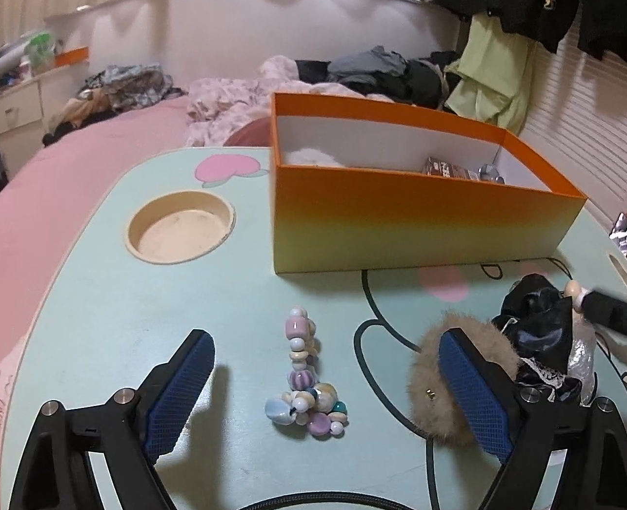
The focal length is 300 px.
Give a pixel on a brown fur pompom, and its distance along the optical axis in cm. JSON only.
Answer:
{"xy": [444, 385], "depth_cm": 10.1}

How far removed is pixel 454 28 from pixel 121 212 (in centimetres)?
156.5

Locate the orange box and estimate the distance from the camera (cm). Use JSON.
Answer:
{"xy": [424, 220], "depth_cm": 15.1}

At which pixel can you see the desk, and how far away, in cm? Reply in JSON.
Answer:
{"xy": [98, 307], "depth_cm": 13.8}

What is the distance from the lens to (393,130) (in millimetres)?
237

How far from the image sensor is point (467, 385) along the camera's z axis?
0.08m

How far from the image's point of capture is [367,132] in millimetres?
236

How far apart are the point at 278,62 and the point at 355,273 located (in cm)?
96.9

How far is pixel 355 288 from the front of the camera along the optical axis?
16.7 centimetres

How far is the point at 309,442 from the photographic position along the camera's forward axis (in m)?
0.10

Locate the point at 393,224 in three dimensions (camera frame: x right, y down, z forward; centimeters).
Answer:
(4.1, -1.6, 15.1)

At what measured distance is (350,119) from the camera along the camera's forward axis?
22.7cm

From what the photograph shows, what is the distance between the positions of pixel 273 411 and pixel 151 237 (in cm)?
15.3

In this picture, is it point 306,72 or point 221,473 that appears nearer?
point 221,473

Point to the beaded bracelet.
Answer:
(305,385)

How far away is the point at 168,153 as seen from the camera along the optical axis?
264 millimetres

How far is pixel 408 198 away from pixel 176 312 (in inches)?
5.17

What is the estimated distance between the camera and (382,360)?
0.14 meters

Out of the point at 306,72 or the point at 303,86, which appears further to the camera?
the point at 306,72

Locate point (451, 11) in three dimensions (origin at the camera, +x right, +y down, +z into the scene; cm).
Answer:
(58.7, -105.3, 87.3)
